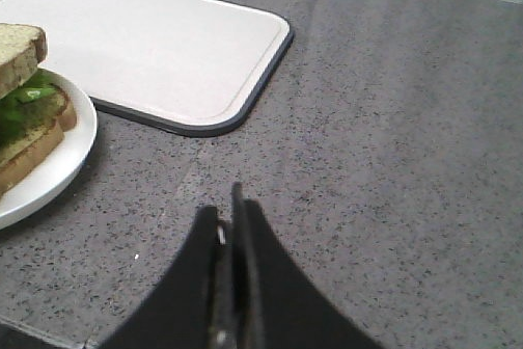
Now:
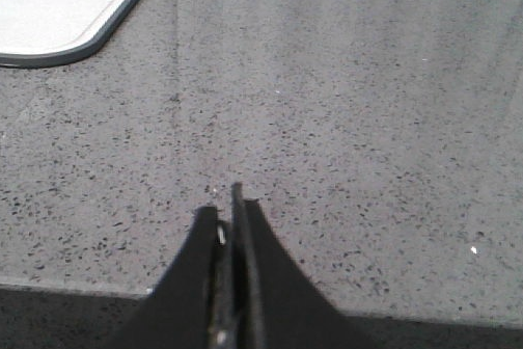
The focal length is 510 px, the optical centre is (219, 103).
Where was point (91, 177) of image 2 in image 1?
hidden
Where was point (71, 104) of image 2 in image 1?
[216, 186]
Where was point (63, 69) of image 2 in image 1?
[212, 141]
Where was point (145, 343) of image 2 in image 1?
on the gripper
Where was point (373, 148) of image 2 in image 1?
[485, 300]
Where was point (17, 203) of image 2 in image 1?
hidden
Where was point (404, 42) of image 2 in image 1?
out of view
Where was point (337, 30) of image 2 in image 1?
[473, 131]
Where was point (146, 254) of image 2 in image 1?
out of view
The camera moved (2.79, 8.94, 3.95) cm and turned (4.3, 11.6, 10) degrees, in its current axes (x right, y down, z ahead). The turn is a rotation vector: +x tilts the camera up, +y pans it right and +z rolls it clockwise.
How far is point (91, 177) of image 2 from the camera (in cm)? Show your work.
Same point in image 1: hidden, so can't triangulate
Depth by eye ≈ 24.4 cm
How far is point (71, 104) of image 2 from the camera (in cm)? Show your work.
Same point in image 1: (216, 186)
Lens distortion: small
Without the rotation = (216, 186) rotated by (-4.3, -11.6, -10) degrees = (129, 236)
Shift in y = 236 - 104 = 132 px
Pixels from centre = 236 - 103 = 133 px
Depth = (focal length · move down - pixels from centre · move ahead) / shift = (510 · 8.94 - 133 · 3.95) / 132 = (4559.4 - 525.35) / 132 = 4034.05 / 132 = 30.6 cm
